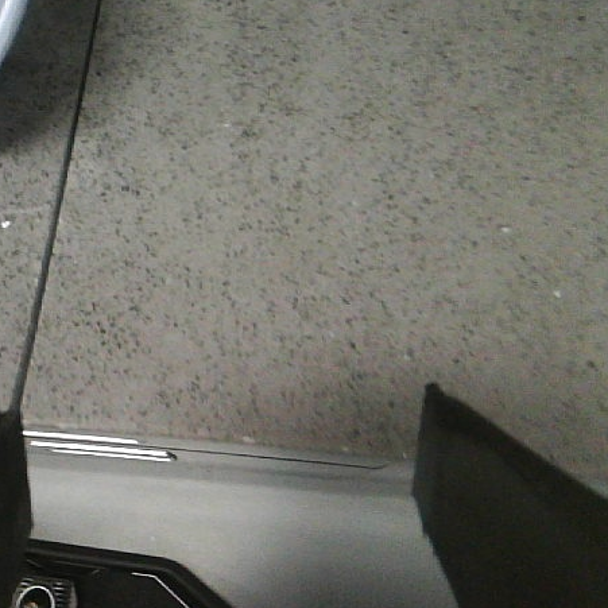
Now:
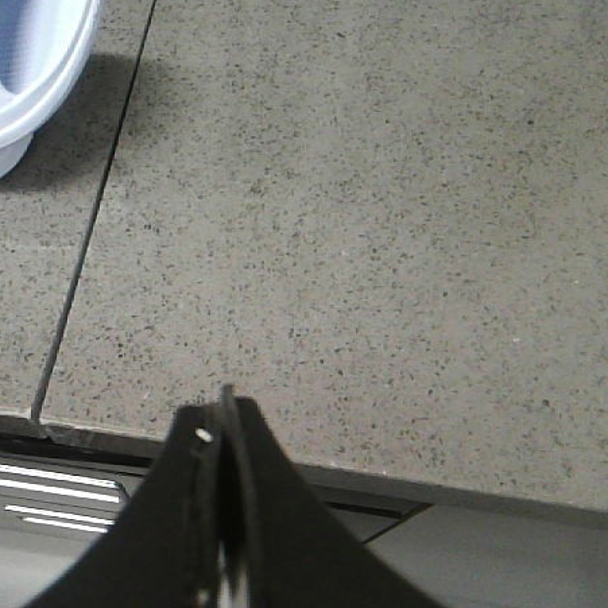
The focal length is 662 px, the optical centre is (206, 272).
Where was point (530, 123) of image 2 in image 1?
[581, 19]
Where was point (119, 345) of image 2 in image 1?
[101, 331]
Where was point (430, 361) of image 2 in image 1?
[456, 326]
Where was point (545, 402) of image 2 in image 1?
[590, 364]
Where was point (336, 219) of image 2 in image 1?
[344, 161]
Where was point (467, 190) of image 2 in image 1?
[502, 113]
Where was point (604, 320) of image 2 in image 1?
out of view
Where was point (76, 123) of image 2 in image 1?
[35, 66]
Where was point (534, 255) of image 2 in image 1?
[582, 188]
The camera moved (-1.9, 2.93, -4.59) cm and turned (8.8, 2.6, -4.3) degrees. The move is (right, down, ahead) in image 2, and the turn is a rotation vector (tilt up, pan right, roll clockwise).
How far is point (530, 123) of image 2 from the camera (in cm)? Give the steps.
In image 1: (581, 19)
Lens distortion: small
Corrected for the turn = (581, 19) rotated by (-8.8, -2.6, 4.3) degrees = (541, 160)
Shift in y = 160 − 123 = 37 px
Pixels from centre = 160 − 272 = -112 px
Depth = (focal length × move down − pixels from centre × move ahead) / shift = (662 × 2.93 − (-112) × (-4.59)) / 37 = (1939.66 − 514.08) / 37 = 1425.58 / 37 = 38.5 cm
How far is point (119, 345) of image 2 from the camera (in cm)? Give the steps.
In image 1: (101, 331)
Lens distortion: small
Corrected for the turn = (101, 331) rotated by (-8.8, -2.6, 4.3) degrees = (59, 427)
Shift in y = 427 − 345 = 82 px
Pixels from centre = 427 − 272 = 155 px
Depth = (focal length × move down − pixels from centre × move ahead) / shift = (662 × 2.93 − 155 × (-4.59)) / 82 = (1939.66 − (-711.45)) / 82 = 2651.11 / 82 = 32.3 cm
